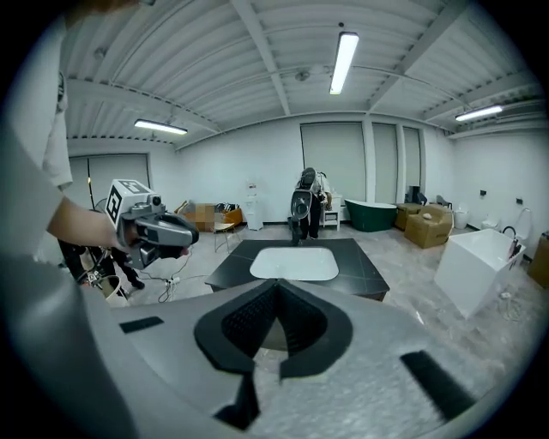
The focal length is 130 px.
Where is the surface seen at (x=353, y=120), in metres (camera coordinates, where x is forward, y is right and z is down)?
(2.481, 1.959, -2.362)

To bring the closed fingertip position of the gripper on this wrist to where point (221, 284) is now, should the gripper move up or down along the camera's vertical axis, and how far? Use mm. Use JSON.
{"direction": "down", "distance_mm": 267}

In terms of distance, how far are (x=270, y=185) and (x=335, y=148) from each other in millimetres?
1915

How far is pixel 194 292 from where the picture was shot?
1.34 m

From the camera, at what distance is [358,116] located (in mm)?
2415

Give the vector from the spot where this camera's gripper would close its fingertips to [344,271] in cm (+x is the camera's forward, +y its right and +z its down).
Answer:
(43.5, 33.6, 21.0)

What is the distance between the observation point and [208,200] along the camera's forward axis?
12.616 ft

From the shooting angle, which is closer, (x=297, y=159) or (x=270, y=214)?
(x=297, y=159)

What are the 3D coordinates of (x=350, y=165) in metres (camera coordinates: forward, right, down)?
(2.867, 1.900, -1.253)

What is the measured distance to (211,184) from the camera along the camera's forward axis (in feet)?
12.11

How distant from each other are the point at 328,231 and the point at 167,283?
10.104 feet

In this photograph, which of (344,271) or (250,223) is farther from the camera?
(250,223)

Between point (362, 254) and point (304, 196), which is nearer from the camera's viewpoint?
point (362, 254)

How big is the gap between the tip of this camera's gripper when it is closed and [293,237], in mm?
749

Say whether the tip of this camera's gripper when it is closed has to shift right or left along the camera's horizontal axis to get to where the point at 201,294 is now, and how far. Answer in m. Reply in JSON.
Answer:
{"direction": "left", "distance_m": 0.896}

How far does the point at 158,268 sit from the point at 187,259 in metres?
0.58

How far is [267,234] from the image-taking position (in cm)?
300.9

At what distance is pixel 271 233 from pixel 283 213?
0.71 metres

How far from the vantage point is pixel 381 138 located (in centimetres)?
243.6

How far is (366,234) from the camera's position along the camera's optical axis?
7.818 ft

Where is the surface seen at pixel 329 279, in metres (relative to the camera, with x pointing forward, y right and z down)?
(0.511, 0.243, 0.283)

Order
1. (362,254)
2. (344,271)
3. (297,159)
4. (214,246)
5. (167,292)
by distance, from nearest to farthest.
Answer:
(344,271), (362,254), (167,292), (214,246), (297,159)

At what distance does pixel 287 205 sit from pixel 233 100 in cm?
272.0

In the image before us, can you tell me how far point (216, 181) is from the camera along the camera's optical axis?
3.63 metres

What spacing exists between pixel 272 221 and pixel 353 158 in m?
2.72

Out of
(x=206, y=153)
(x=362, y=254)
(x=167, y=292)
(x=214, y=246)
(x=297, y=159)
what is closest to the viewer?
(x=362, y=254)

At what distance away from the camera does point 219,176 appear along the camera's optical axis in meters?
3.57
